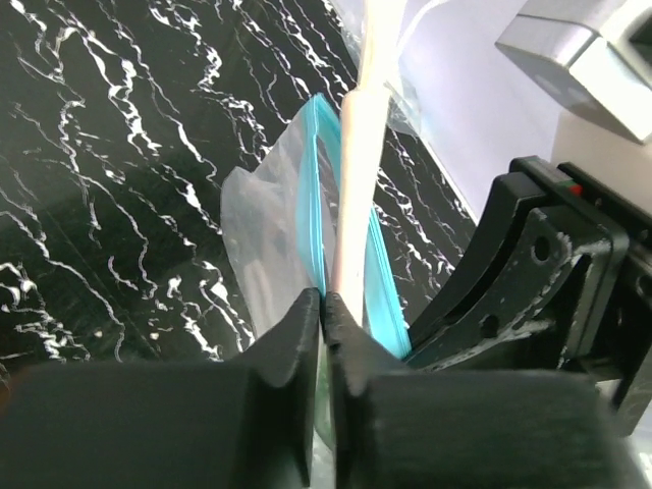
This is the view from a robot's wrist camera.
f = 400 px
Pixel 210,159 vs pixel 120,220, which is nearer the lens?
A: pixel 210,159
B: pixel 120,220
B: pixel 120,220
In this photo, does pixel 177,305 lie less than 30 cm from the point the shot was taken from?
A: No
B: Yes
A: No
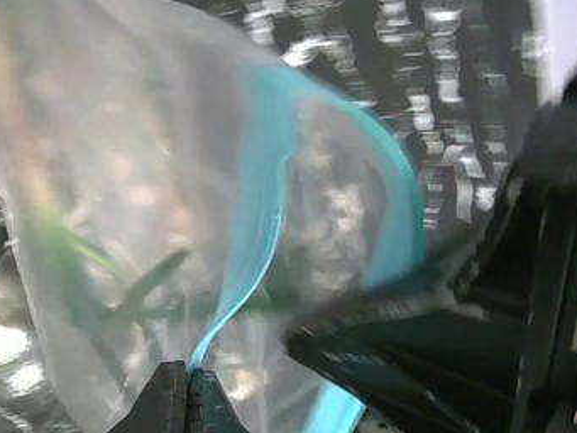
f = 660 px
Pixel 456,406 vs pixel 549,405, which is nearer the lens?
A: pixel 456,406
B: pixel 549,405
B: pixel 549,405
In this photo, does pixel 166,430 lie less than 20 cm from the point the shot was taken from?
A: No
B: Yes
B: Yes
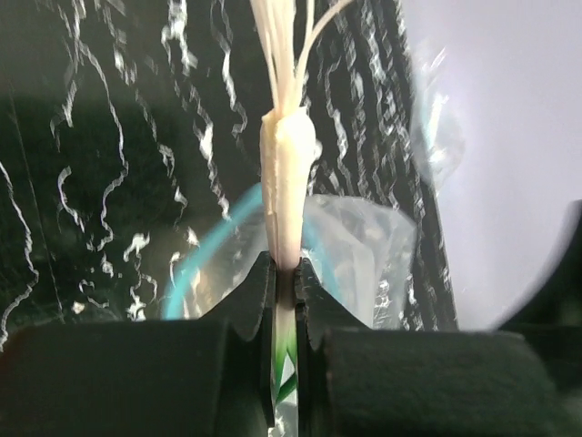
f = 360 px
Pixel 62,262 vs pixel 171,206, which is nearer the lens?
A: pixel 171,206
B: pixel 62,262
B: pixel 62,262
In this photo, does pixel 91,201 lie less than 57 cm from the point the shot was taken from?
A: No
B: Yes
B: Yes
